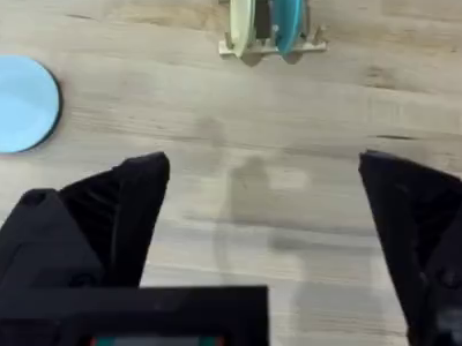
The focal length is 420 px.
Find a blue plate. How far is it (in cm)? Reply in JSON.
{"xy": [8, 102], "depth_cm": 49.2}
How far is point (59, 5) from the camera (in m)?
0.508
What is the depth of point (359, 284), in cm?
49.2
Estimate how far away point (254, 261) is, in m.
0.491
